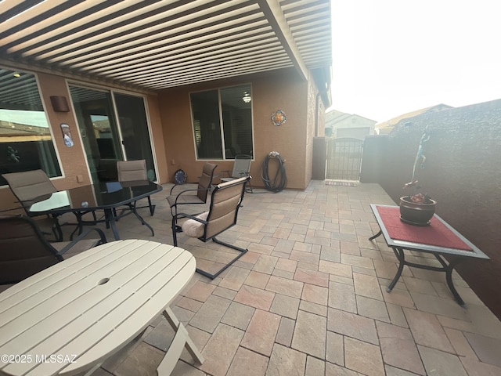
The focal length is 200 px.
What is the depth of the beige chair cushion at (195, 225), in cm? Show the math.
Opposite edges: (182, 231), (208, 212)
Real size ≈ 31.6 cm
Size in pixels = √((208 - 182)² + (231 - 212)²) = 32 px
Distance = focal length × real size / size in pixels = 200 × 31.6 / 32 = 197.5 cm
